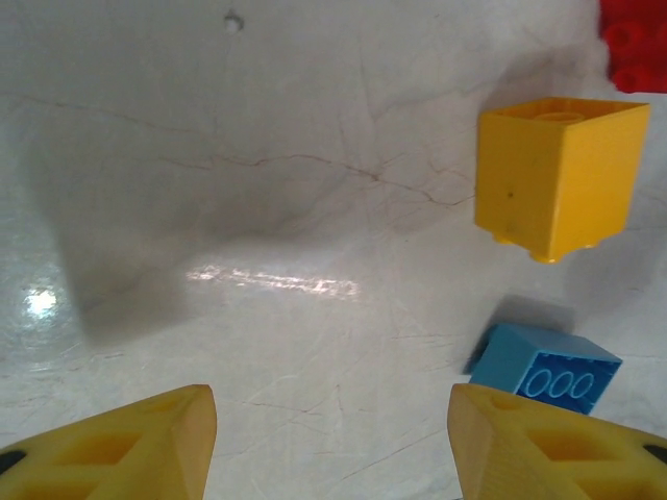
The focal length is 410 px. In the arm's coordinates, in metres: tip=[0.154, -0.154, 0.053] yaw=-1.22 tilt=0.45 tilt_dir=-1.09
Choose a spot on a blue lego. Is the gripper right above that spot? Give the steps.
Blue lego: at (557, 369)
Where the gripper would land: (274, 322)
Gap right in the image ≈ 0.111 m
Gap up in the image ≈ -0.042 m
Image right, in the arm's axes = (cos(yaw), sin(yaw)) = (cos(-1.22), sin(-1.22)) = (0.344, -0.939)
Image up, in the arm's axes = (-sin(yaw), cos(yaw)) = (0.939, 0.344)
Move = gap right · image right + gap up · image up = 0.111 · (0.344, -0.939) + (-0.042) · (0.939, 0.344) = (-0.001, -0.119) m
Target = tip + move = (0.154, -0.154) + (-0.001, -0.119) = (0.153, -0.273) m
Length of the move = √((-0.001)² + (-0.119)²) = 0.119 m
Lined up (within 0.02 m)? 0.119 ≥ 0.02, so no
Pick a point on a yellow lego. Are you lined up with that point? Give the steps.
Yellow lego: at (559, 156)
Where the gripper would land: (274, 322)
Gap right in the image ≈ 0.067 m
Gap up in the image ≈ 0.050 m
Image right, in the arm's axes = (cos(yaw), sin(yaw)) = (cos(-1.22), sin(-1.22)) = (0.344, -0.939)
Image up, in the arm's axes = (-sin(yaw), cos(yaw)) = (0.939, 0.344)
Move = gap right · image right + gap up · image up = 0.067 · (0.344, -0.939) + 0.050 · (0.939, 0.344) = (0.070, -0.046) m
Target = tip + move = (0.154, -0.154) + (0.070, -0.046) = (0.224, -0.200) m
Length of the move = √(0.070² + (-0.046)²) = 0.084 m
Lined up (within 0.02 m)? 0.084 ≥ 0.02, so no
